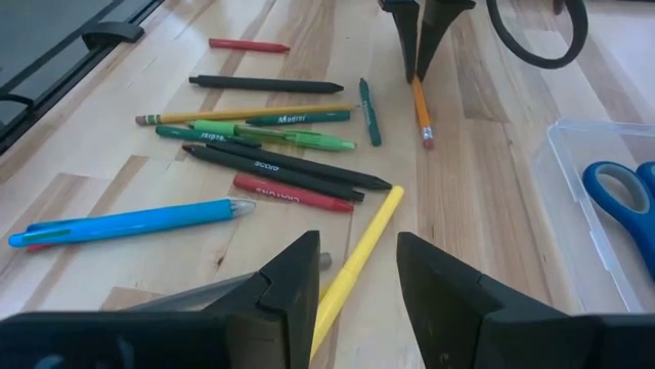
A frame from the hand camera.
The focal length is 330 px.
Input: how far is the yellow marker @ <360, 259> off the gripper centerline, left or right? Give it in metres.
Output: right: 0.009 m
Input: Given the gripper's current pointing direction, how far ahead of the fingertips is the yellow marker @ <360, 259>?
1) 0.019 m 2) 0.038 m 3) 0.009 m 4) 0.077 m
Output: 4)
Input: I'm the arm. In my wrist camera, how far is the yellow marker @ <360, 259> above or below where I'm pointing?
1) down: 0.057 m 2) up: 0.057 m
Output: 1)
